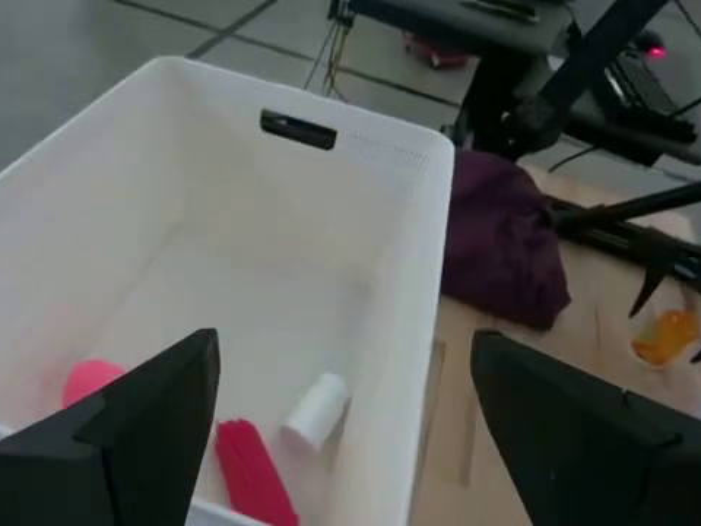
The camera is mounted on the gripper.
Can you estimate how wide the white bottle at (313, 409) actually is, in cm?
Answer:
Close to 4.0 centimetres.
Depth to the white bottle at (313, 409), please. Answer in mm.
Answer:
It's 454 millimetres away.
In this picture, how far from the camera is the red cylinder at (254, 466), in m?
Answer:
It's about 0.400 metres away.
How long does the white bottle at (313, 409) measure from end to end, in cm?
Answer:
I'd say 7.6 centimetres.
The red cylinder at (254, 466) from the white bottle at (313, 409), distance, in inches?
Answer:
Roughly 3.2 inches.
